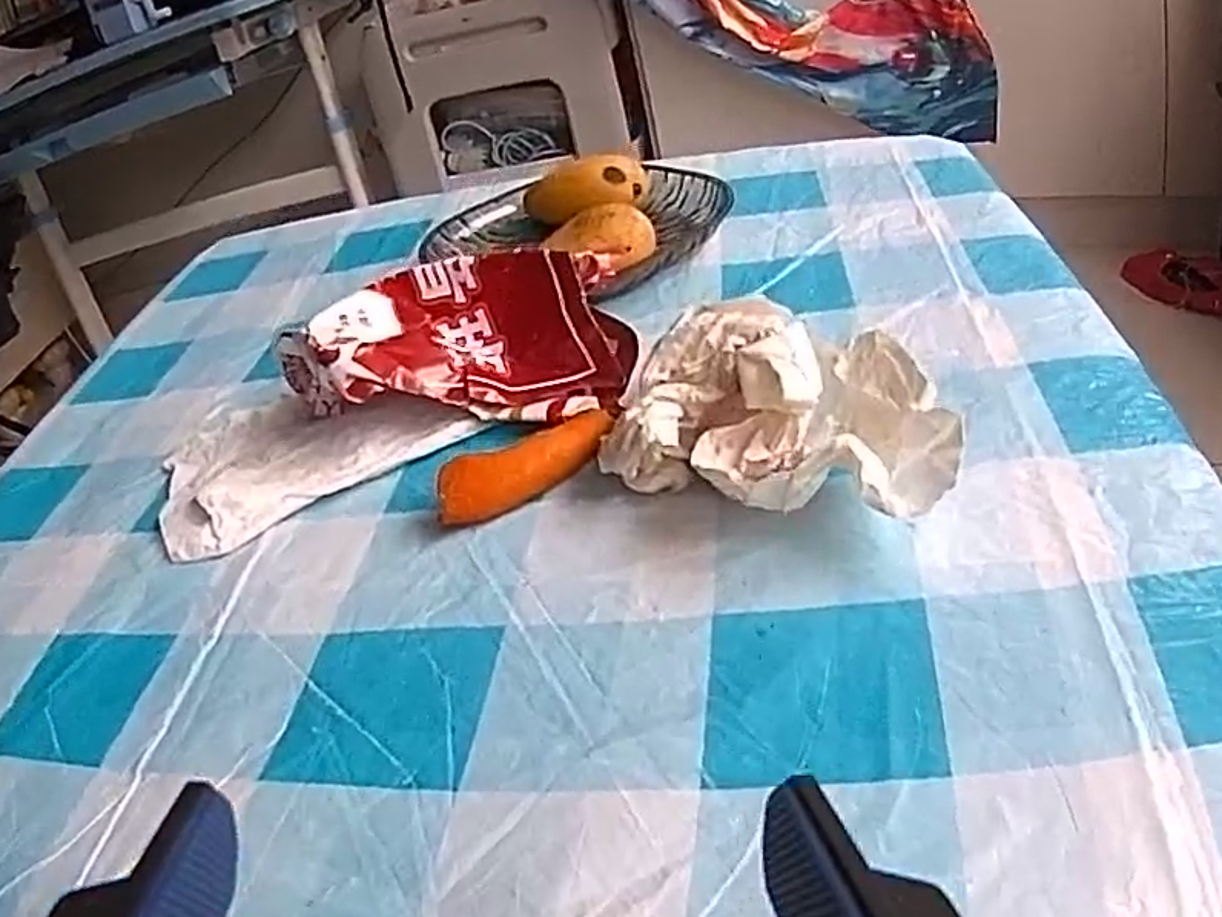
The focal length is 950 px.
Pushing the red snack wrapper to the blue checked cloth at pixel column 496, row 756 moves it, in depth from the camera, closer
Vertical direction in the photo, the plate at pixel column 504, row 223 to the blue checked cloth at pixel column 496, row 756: down.
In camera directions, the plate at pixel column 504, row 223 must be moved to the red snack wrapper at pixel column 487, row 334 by 1 cm to the left, 9 cm down and 13 cm back.
